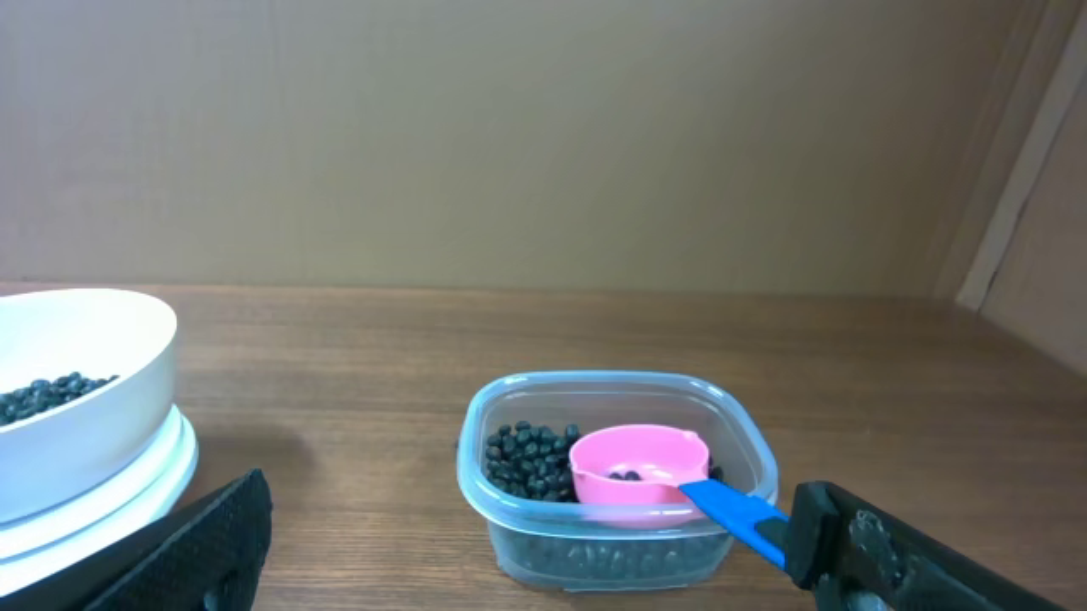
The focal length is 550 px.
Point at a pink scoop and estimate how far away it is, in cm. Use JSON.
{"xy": [654, 450], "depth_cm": 32.4}
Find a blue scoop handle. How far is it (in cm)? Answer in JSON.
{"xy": [741, 511], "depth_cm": 22.9}
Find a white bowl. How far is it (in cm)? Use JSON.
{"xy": [95, 331], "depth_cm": 36.1}
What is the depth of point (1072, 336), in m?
0.537
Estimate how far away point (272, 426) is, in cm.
40.0
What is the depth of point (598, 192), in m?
0.596
